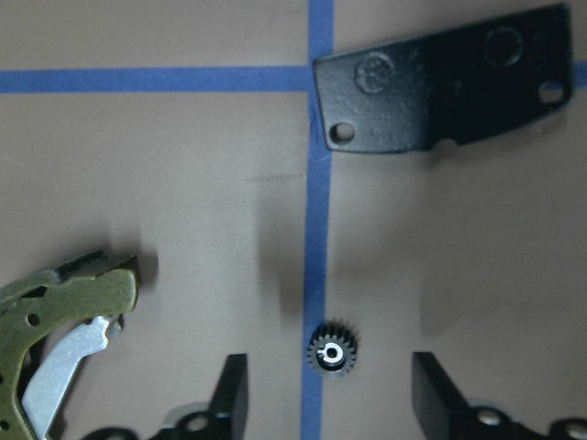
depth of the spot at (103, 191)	19.8 cm
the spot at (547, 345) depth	18.0 cm
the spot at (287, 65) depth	17.3 cm
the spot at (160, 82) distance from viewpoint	18.3 cm
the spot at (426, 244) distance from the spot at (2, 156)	20.1 cm
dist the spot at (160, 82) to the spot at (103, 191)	5.7 cm
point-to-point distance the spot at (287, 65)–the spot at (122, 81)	7.3 cm
